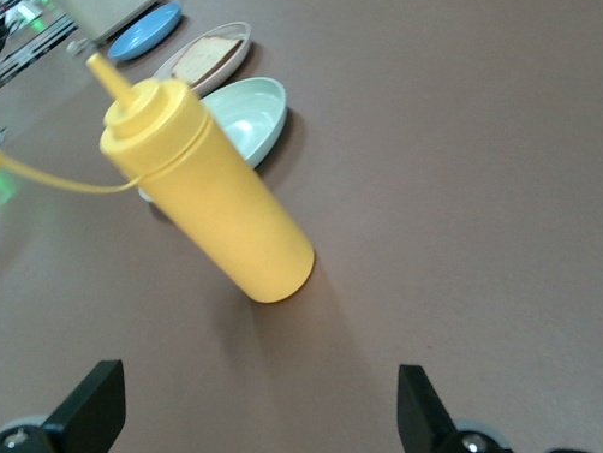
- Along the viewing direction, how far away is the spot at pixel (37, 245), in centimetres? Roughly is fine. Just the number.
= 61
- Is the spot at pixel (500, 317) or is the spot at pixel (23, 208) the farther one from the camera?
= spot at pixel (23, 208)
- Depth-wise, which is further back, the spot at pixel (95, 425) or the spot at pixel (60, 375)?
= spot at pixel (60, 375)
- Could you estimate how far the spot at pixel (500, 394) is from the camera, in centimetres? Roughly is fine. Just the number.
= 24
- How far into the scene is the spot at pixel (574, 125), counting from the camera, in centimetres? Roughly is fine. Just the number.
= 32
- Estimate how far the spot at pixel (37, 245) lies from the spot at pixel (60, 375) in the physical scene. (in centimetres) Roughly is fine. Just the number.
= 26
